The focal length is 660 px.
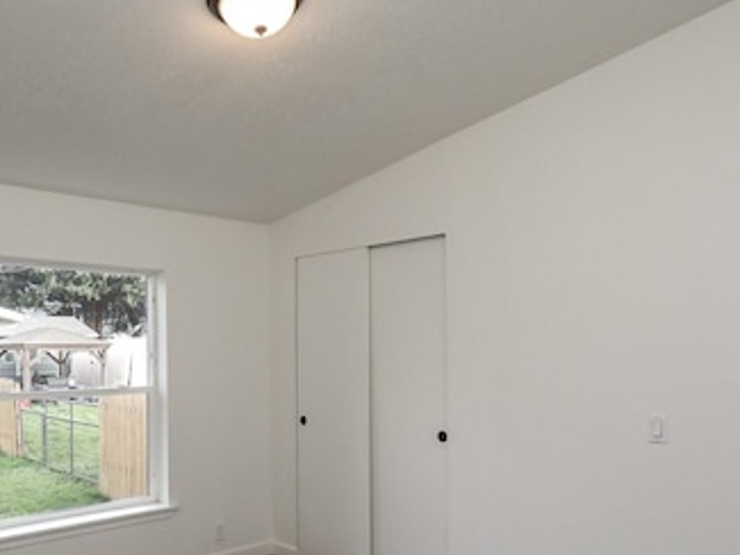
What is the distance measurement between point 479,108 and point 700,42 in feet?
3.01

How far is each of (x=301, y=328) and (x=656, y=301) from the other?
7.23ft

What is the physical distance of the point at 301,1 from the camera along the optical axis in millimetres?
2399

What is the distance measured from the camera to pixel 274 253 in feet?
15.2

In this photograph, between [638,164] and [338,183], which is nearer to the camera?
[638,164]

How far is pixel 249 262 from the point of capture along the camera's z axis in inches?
178

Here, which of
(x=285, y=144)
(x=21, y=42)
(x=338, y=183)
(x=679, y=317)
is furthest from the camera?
(x=338, y=183)

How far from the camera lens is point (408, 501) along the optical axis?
3.81 m

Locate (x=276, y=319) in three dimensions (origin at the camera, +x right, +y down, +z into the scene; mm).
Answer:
(-673, 304, 4566)

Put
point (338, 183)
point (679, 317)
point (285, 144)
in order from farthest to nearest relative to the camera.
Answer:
1. point (338, 183)
2. point (285, 144)
3. point (679, 317)

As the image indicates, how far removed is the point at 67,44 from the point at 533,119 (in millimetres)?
2142

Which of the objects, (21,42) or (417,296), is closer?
(21,42)

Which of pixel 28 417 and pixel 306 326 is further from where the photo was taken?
pixel 306 326

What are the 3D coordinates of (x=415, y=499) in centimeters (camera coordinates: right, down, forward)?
(25, 130, 378)

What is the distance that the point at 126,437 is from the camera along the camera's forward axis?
3850 mm

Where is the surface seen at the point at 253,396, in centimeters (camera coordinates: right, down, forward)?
(-82, 84, 443)

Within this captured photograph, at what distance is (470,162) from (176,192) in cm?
165

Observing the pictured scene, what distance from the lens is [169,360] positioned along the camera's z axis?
3952mm

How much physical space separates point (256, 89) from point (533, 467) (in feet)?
7.16

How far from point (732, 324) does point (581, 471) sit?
34.5 inches

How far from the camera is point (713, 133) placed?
114 inches

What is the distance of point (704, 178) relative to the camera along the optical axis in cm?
290

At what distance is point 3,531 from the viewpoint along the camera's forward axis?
3.15 metres
